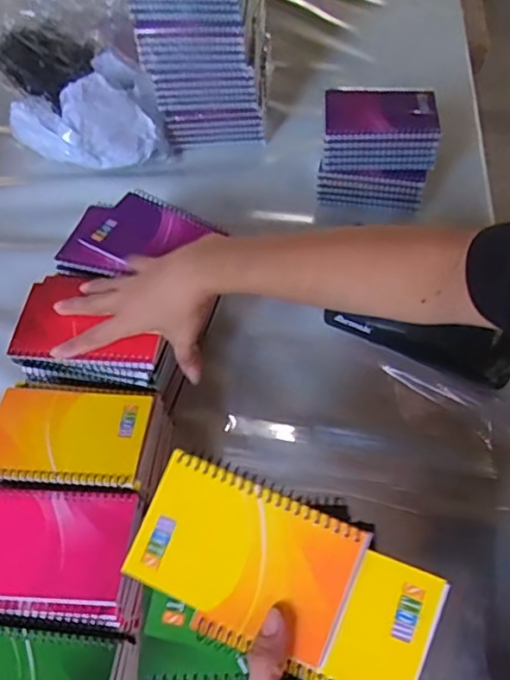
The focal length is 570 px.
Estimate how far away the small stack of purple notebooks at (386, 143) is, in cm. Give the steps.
Opposite edges: (379, 89), (379, 209)
True size ≈ 14.9 cm
Apparent size = 209 - 89 = 120 px
Depth = focal length × true size / apparent size = 570 × 14.9 / 120 = 70.8 cm
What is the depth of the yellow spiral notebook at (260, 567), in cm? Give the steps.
Opposite edges: (143, 519), (343, 608)
True size ≈ 13.3 cm
Apparent size = √((343 - 143)² + (608 - 519)²) = 219 px
Depth = focal length × true size / apparent size = 570 × 13.3 / 219 = 34.6 cm
